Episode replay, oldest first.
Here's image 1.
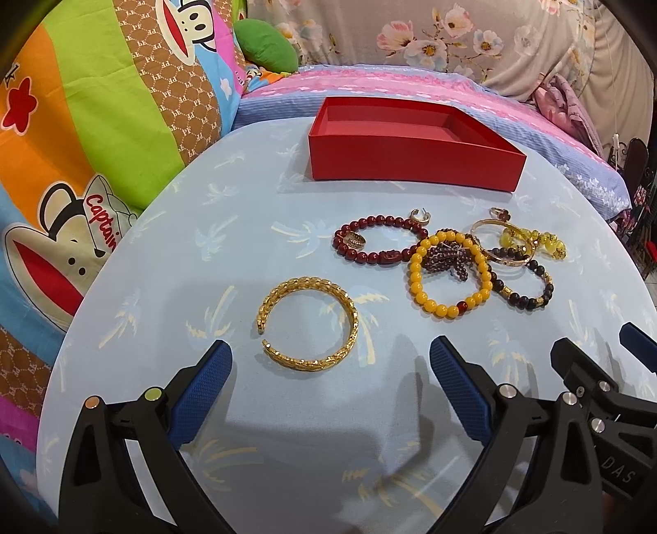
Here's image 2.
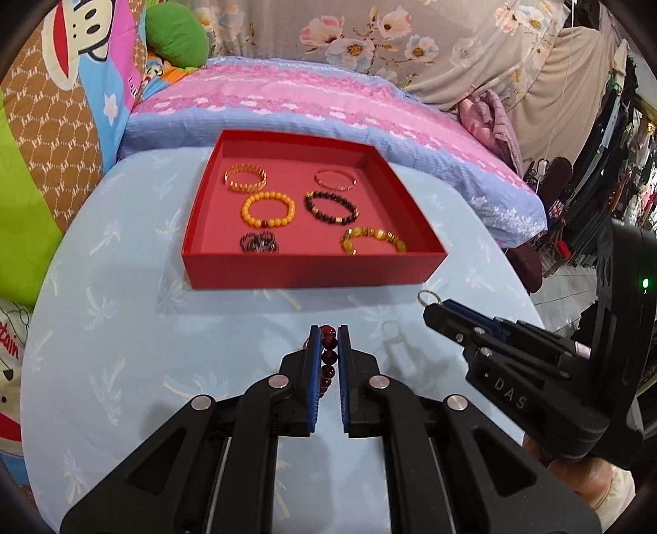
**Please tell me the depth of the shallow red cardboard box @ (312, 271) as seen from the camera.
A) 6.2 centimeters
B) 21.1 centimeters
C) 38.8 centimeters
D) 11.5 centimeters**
B)

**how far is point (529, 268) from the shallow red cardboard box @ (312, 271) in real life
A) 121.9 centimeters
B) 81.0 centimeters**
A)

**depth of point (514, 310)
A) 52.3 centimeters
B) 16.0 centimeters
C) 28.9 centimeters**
C)

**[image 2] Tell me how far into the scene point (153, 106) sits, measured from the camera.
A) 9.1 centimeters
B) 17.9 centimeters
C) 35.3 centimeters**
C)

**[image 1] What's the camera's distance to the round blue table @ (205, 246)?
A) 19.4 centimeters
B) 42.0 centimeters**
A)

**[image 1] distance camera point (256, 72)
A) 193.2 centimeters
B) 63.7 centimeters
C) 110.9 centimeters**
B)

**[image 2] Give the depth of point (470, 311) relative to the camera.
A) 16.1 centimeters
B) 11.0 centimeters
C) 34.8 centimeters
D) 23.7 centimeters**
A)

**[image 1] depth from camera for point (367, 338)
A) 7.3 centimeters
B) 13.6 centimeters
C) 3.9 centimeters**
B)

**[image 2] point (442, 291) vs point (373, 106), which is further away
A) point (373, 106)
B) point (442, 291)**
A)

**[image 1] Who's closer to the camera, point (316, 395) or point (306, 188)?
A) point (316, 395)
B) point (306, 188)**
A)

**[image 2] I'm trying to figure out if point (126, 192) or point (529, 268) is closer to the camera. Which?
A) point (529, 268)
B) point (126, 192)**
B)

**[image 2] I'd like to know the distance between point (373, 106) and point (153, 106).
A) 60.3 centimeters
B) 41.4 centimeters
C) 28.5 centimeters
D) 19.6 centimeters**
A)

